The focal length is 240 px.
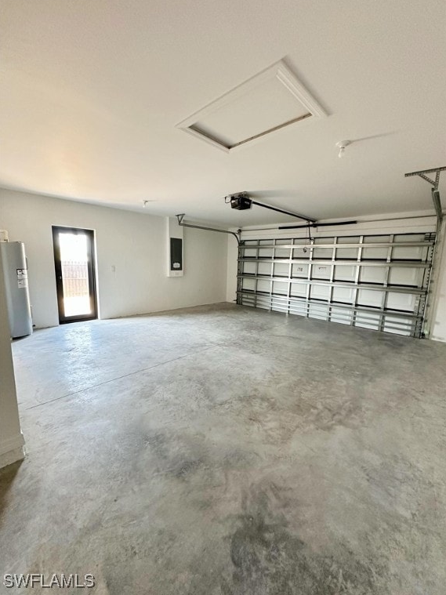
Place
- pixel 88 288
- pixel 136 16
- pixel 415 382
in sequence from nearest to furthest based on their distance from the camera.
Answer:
pixel 136 16, pixel 415 382, pixel 88 288

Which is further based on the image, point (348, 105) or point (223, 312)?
point (223, 312)

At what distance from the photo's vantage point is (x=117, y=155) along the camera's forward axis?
2.48 metres

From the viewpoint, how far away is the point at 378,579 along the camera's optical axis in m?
1.02

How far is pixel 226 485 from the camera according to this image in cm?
143

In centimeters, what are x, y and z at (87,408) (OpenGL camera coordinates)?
(-123, -101, -216)

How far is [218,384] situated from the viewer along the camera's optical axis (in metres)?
2.63

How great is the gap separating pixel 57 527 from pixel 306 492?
134 cm

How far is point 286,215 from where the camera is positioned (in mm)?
5325

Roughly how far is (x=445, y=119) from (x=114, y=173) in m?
3.26

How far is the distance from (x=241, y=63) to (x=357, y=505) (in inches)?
99.3

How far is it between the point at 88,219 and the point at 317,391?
5.15 meters

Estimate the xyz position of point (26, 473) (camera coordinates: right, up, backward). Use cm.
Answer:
(-123, -110, -148)

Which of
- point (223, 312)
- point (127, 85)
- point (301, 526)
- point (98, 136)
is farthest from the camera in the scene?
point (223, 312)

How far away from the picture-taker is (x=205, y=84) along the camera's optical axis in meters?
1.42

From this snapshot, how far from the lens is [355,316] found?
543cm

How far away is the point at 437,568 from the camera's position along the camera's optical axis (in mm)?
1063

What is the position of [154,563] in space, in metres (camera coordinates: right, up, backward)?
(-0.30, -1.18, -1.05)

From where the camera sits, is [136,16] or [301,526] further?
[301,526]

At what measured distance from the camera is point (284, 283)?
6.62 m

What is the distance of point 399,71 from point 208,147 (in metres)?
1.48

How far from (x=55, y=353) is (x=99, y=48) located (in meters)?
3.47

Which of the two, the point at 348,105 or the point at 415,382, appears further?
the point at 415,382
